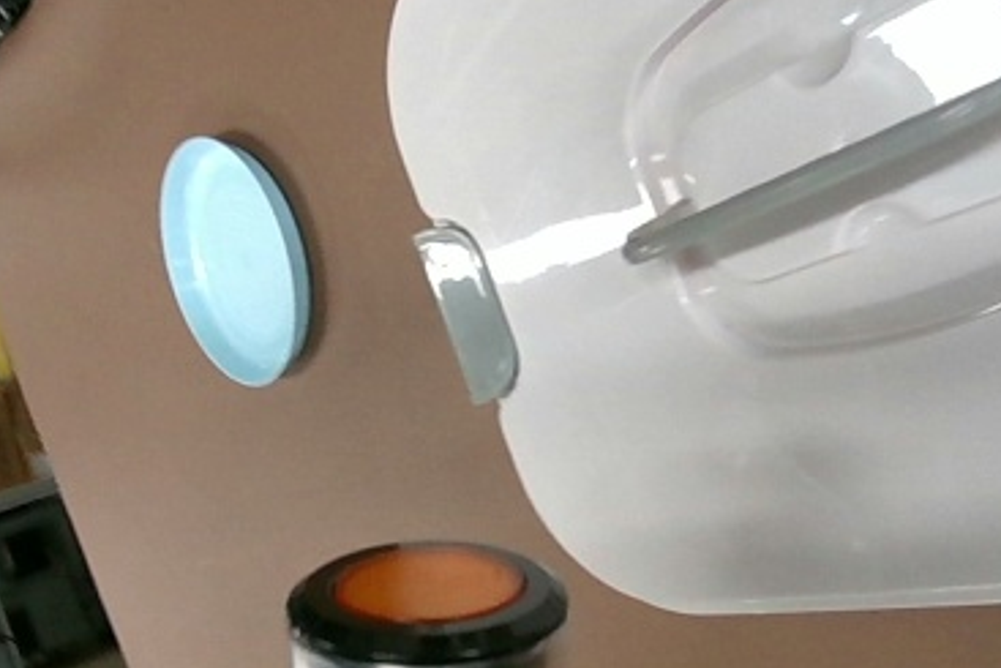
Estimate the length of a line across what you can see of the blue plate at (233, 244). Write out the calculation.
Physical size ≈ 18.3 cm
Edges: (205, 136), (266, 382)
Size in pixels = √((266 − 205)² + (382 − 136)²) = 253 px
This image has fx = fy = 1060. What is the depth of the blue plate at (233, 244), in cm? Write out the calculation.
Distance = focal length × physical size / size in pixels = 1060 × 18.3 / 253 = 76.7 cm
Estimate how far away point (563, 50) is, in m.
0.31
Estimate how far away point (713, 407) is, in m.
0.31
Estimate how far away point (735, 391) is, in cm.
30.5
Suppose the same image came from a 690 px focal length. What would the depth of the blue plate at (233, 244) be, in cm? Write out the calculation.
Distance = focal length × physical size / size in pixels = 690 × 18.3 / 253 = 49.9 cm
